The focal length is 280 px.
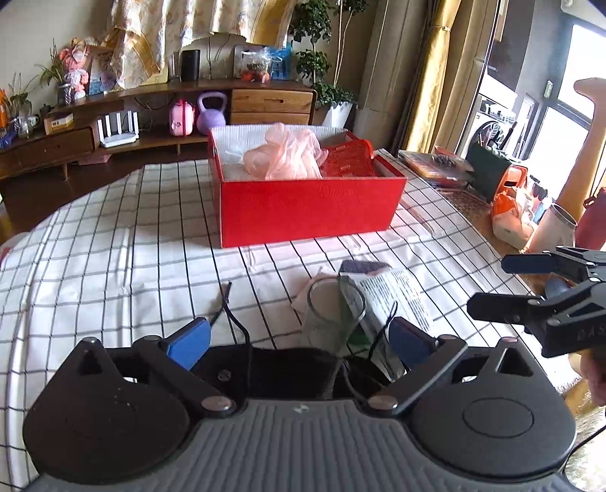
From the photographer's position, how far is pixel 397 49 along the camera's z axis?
1.384 m

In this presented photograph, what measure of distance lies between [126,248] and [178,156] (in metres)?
1.490

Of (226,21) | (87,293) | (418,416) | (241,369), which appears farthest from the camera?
(226,21)

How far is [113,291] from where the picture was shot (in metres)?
0.293

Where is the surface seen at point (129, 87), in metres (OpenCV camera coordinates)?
(-1.035, -0.996, 1.279)

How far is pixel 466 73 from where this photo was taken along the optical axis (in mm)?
1333

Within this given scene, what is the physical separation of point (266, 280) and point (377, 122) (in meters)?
1.776

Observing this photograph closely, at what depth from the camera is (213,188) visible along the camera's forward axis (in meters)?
0.413

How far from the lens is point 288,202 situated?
356 mm

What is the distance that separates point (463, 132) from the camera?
155.9 cm

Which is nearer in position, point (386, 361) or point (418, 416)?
point (418, 416)

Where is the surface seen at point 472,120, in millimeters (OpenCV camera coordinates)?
(1221, -927, 1574)

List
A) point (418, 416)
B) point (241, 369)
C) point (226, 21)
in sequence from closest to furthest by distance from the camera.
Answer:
point (418, 416)
point (241, 369)
point (226, 21)

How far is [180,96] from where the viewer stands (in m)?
1.410

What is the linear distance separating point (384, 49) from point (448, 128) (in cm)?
68.4

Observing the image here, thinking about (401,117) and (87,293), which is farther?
(401,117)

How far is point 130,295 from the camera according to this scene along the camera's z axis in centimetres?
29.6

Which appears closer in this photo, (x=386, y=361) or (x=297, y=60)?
(x=386, y=361)

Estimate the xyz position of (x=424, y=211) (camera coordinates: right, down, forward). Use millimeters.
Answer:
(253, -82, 535)

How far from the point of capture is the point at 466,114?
1475 mm

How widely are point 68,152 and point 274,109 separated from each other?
128.8 cm

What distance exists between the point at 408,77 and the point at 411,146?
1.593 ft

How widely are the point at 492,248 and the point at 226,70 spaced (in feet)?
5.967
